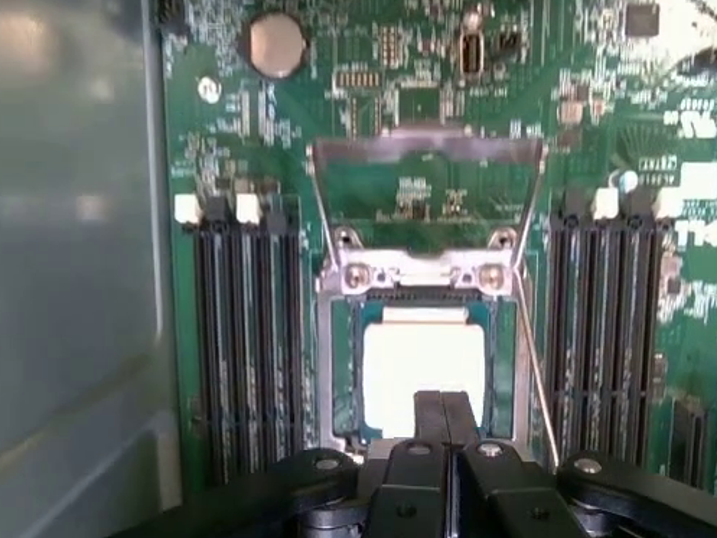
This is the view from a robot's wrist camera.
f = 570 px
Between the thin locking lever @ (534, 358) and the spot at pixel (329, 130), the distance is 10.7 cm.
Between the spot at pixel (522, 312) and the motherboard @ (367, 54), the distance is 10.3 cm.
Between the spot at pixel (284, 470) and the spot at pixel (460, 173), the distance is 12.2 cm.
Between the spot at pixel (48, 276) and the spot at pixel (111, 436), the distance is 6.0 cm.
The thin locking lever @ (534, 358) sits 19.8 cm from the camera.
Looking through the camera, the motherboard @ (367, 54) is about 18.9 cm away.
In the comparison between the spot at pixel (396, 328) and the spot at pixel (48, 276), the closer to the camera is the spot at pixel (48, 276).
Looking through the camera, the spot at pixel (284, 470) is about 10.4 cm away.
